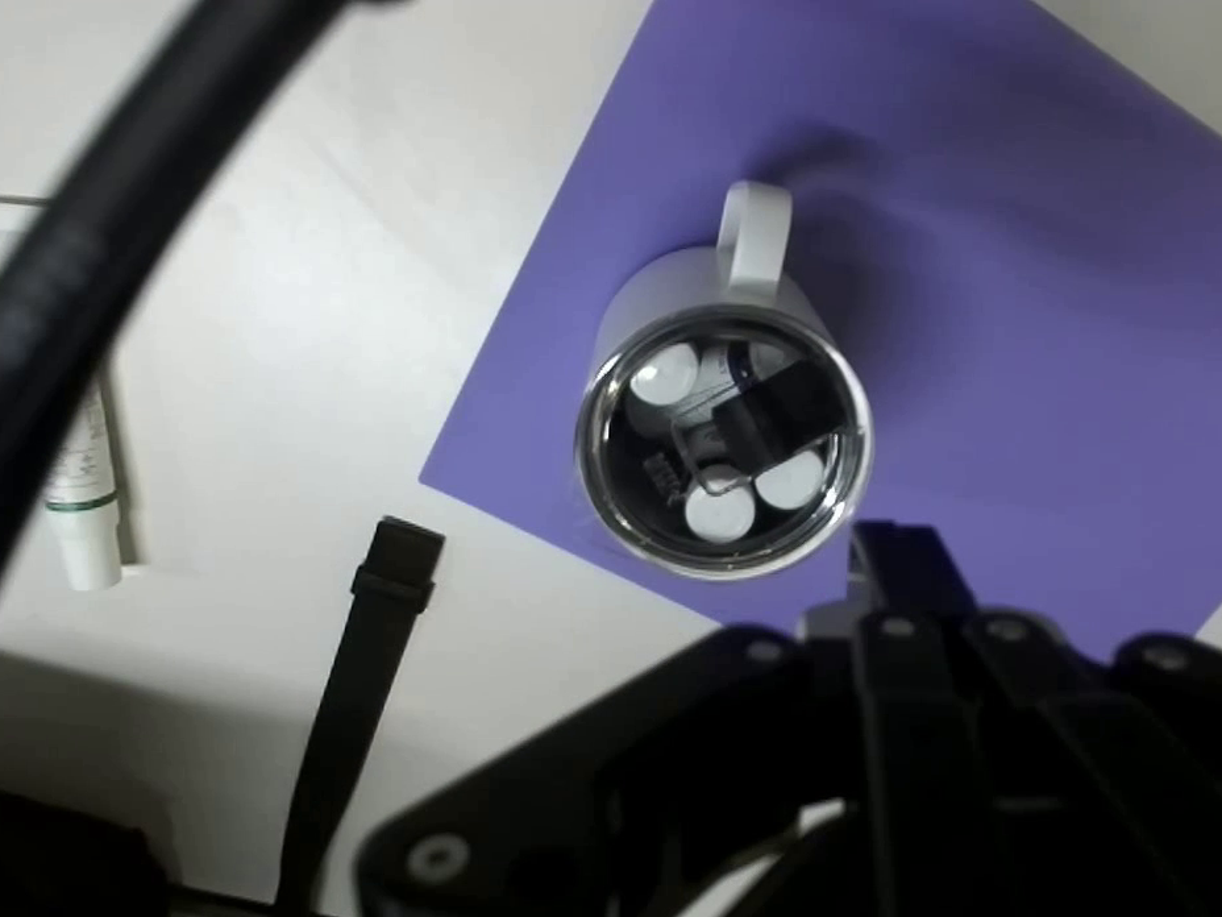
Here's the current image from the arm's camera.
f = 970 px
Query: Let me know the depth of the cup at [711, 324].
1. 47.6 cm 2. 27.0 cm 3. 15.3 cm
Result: 2
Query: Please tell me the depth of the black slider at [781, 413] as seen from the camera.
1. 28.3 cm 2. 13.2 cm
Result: 1
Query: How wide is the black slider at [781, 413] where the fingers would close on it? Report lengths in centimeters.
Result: 2.3 cm
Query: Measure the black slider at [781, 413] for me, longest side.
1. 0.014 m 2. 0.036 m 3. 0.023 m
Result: 2
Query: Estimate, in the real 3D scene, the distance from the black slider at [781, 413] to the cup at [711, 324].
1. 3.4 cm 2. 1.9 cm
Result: 1
